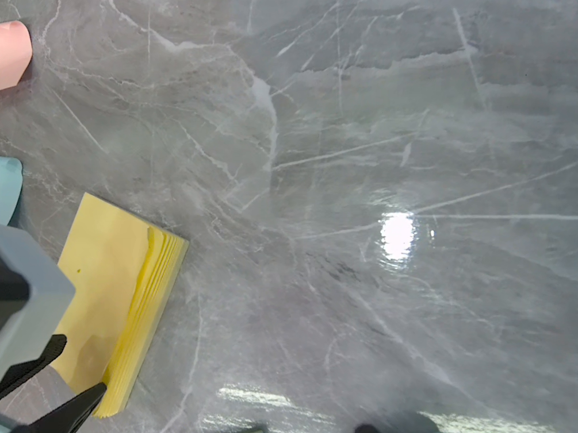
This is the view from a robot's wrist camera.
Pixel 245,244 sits 8.5 inches from the camera.
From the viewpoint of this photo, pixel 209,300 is 8.5 inches away.
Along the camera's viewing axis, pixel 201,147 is 9.0 inches out.
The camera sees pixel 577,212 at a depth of 7.9 inches.
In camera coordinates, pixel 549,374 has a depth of 7.6 inches.
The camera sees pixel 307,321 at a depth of 8.2 inches.
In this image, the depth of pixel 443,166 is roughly 8.3 inches.
